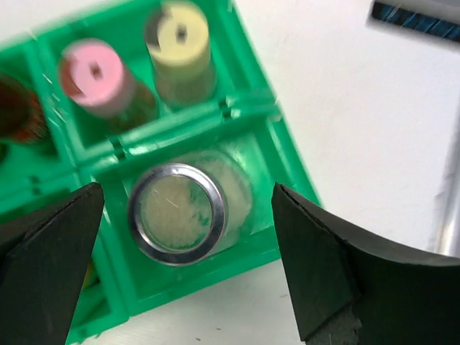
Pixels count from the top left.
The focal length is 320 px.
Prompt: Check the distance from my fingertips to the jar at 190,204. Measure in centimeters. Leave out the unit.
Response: 6.5

